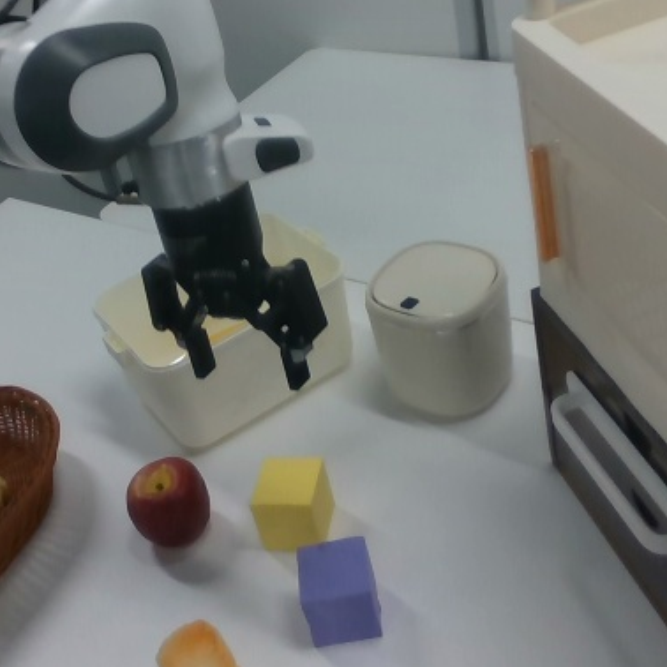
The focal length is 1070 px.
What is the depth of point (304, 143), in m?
0.759
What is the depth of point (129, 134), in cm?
67.4
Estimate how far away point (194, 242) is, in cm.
76.3
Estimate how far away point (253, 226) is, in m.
0.781
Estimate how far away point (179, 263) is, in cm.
77.9
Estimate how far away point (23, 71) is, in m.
0.638
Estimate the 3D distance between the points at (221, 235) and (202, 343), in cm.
13.6
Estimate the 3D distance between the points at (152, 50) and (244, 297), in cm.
20.9
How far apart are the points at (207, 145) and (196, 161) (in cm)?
1.3
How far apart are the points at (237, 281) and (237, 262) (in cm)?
2.4
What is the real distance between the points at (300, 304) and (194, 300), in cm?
8.9
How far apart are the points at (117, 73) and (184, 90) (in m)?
0.068
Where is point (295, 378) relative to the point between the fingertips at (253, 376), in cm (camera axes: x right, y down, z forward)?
3.3, -0.3, -3.8
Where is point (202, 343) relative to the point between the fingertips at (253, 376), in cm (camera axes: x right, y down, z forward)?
-4.2, -2.5, 1.4
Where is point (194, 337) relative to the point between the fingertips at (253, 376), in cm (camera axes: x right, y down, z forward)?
-4.7, -3.0, 0.6
